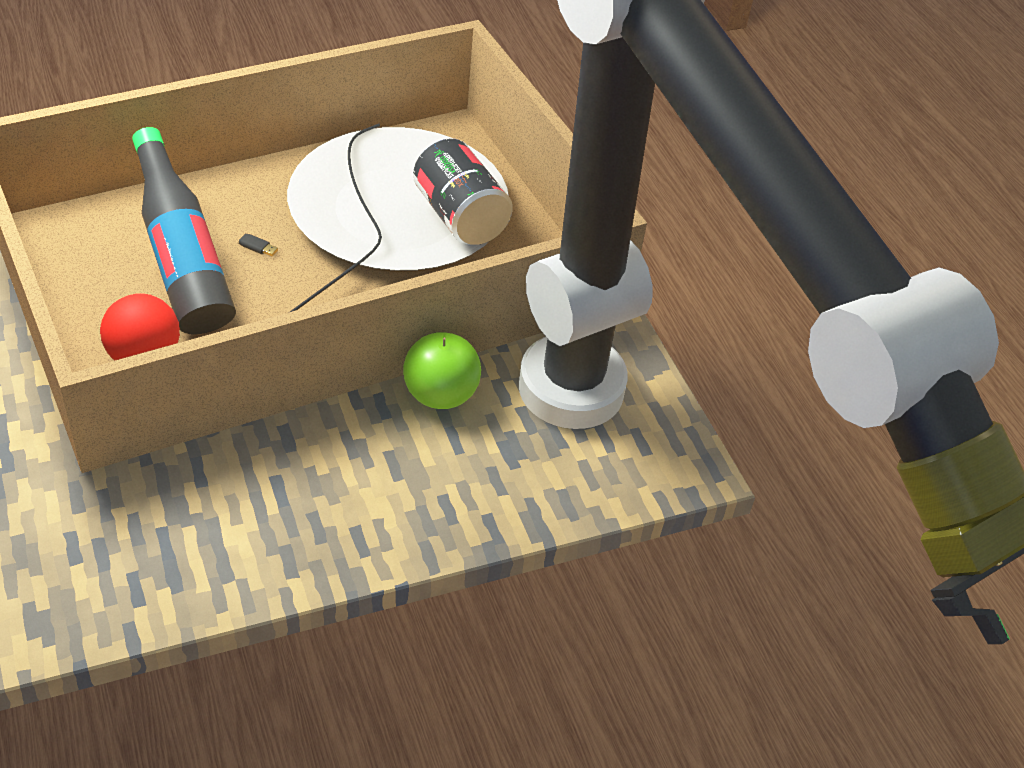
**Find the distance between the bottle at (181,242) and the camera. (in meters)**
1.34

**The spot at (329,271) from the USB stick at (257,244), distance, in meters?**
0.09

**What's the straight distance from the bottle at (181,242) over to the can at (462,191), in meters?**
0.30

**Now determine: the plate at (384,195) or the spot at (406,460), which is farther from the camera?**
plate at (384,195)

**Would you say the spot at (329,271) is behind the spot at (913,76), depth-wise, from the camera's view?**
nope

